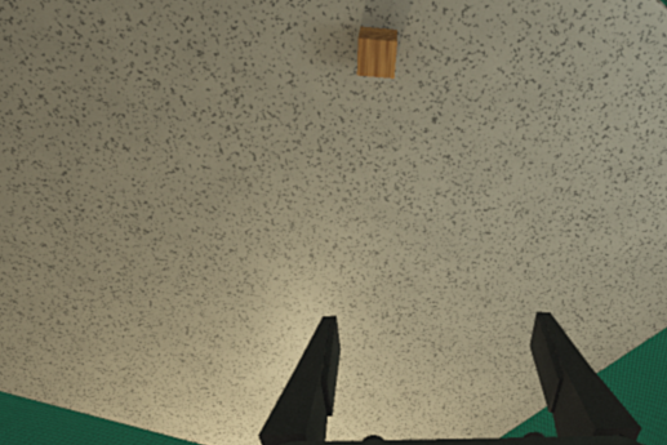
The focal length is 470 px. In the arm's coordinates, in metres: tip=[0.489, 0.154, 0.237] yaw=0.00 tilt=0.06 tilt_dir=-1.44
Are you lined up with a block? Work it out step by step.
Block: at (377, 52)
Going straight down, the gripper lands at: (408, 26)
Error right in the image ≈ -0.027 m
Error up in the image ≈ -0.012 m
Image right, in the arm's axes = (cos(yaw), sin(yaw)) = (cos(0.00), sin(0.00)) = (1.000, 0.000)
Image up, in the arm's axes = (-sin(yaw), cos(yaw)) = (0.000, 1.000)
Move = error right * image right + error up * image up = -0.027 * (1.000, 0.000) + (-0.012) * (0.000, 1.000) = (-0.027, -0.012) m
Goal = tip + move = (0.489, 0.154) + (-0.027, -0.012) = (0.462, 0.142) m
Length of the move = sqrt((-0.027)^2 + (-0.012)^2) = 0.030 m
Lined up (within 0.02 m)? 0.030 >= 0.02, so no
